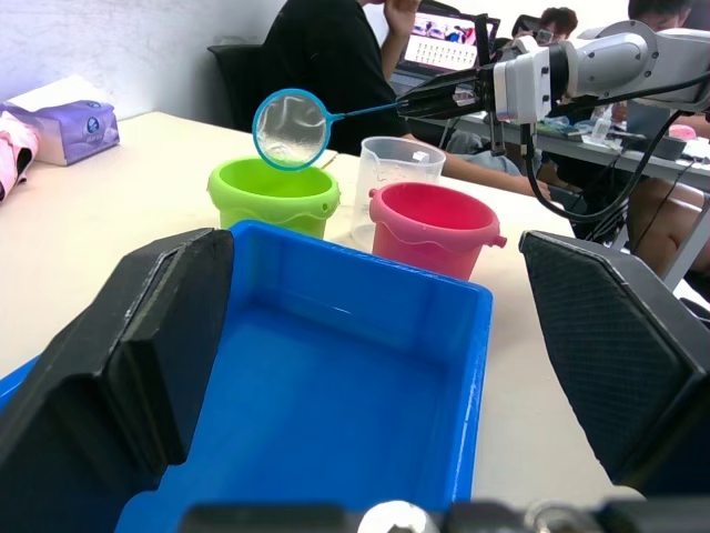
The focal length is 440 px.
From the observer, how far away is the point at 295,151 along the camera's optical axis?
16.52 inches

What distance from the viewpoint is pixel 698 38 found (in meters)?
0.339

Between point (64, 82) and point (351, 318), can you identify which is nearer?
point (351, 318)

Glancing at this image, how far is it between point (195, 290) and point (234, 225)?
0.858ft

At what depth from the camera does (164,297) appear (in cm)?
6.4

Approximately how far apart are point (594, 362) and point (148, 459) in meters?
0.073

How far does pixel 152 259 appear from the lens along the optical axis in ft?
0.234

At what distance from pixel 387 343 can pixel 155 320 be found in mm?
287

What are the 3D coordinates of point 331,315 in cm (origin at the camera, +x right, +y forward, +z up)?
(-1.6, 34.4, -4.2)

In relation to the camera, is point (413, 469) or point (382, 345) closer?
point (413, 469)

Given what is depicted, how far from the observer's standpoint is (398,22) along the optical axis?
1.041 meters

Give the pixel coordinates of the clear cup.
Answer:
[399, 169]

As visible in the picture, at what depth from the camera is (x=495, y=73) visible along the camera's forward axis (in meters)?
0.348

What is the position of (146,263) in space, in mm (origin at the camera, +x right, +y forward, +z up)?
(-33, 70, 0)

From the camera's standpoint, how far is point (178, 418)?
67 mm

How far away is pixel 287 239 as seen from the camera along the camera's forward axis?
0.325 metres

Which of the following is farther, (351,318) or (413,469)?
(351,318)

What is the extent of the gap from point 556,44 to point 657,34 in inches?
3.13
